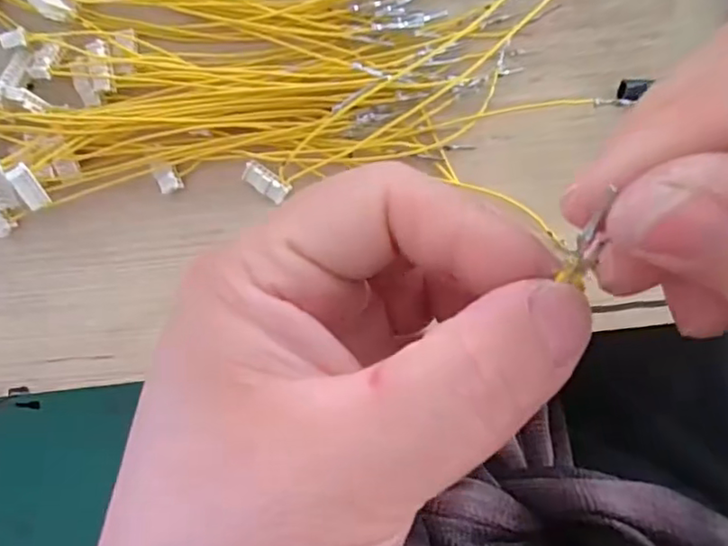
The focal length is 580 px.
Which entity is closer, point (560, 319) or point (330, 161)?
point (560, 319)

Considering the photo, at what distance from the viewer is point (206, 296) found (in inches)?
4.13

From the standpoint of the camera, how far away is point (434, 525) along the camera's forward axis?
0.846 ft

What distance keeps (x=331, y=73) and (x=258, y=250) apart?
0.470ft

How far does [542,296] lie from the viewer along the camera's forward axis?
0.334 feet

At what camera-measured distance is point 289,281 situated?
108 mm

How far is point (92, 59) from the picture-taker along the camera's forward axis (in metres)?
0.228

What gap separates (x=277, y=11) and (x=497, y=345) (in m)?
0.189

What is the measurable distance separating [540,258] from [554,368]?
0.020m

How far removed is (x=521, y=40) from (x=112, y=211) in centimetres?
18.5

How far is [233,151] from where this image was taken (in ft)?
0.764

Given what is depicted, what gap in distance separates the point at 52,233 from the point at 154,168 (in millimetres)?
56

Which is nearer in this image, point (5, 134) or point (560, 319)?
point (560, 319)

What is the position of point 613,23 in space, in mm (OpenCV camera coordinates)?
(100, -100, 243)

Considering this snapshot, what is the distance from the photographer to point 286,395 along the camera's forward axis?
0.315 ft

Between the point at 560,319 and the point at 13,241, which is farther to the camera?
the point at 13,241

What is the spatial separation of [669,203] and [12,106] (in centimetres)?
23.6

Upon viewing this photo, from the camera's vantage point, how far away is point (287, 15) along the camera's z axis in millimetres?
232

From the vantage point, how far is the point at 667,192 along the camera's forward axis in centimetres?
8.1

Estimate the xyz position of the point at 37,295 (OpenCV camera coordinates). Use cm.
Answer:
(-14.3, 1.0, 24.8)

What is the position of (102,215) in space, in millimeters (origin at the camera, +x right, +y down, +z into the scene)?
(-114, -25, 248)
